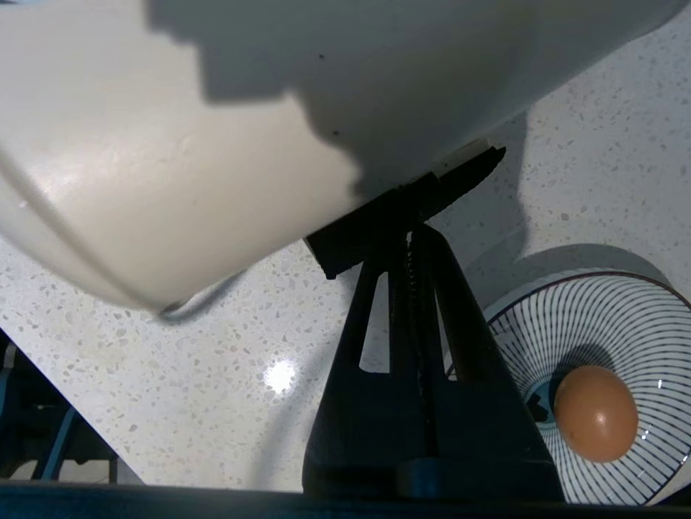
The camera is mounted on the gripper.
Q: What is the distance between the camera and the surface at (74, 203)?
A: 6.2 cm from the camera.
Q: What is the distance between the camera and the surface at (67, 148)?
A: 6.0 cm from the camera.
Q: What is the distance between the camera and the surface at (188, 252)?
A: 7.1 cm from the camera.
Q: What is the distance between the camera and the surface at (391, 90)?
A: 6.5 cm from the camera.
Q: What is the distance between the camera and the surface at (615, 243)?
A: 26.9 cm from the camera.
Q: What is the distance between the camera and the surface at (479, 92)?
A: 7.0 cm from the camera.
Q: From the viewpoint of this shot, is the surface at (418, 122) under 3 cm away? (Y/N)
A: N
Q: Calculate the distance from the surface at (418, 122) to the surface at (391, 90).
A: Estimated: 0.7 cm.
